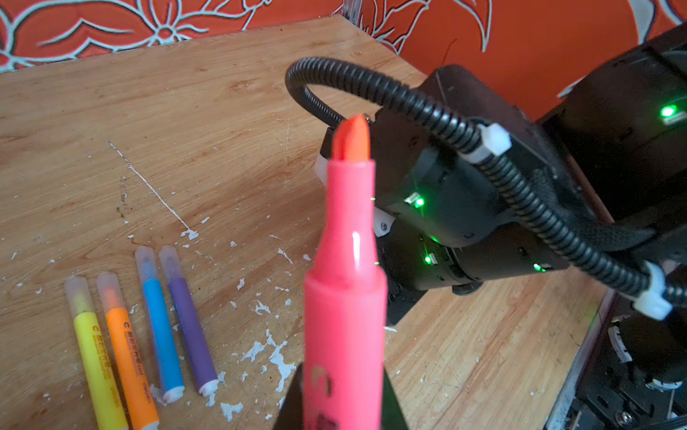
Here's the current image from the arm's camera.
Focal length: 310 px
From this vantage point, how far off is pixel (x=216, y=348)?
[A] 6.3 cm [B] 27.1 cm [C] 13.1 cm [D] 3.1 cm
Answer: [B] 27.1 cm
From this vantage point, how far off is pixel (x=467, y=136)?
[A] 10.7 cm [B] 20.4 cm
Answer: [A] 10.7 cm
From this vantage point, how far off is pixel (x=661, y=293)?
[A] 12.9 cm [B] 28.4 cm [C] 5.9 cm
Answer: [A] 12.9 cm
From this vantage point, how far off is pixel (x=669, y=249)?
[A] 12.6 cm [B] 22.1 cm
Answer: [A] 12.6 cm
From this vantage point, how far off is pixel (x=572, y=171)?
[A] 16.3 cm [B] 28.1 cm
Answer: [A] 16.3 cm
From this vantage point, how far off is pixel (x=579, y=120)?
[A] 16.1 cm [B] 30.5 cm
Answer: [A] 16.1 cm
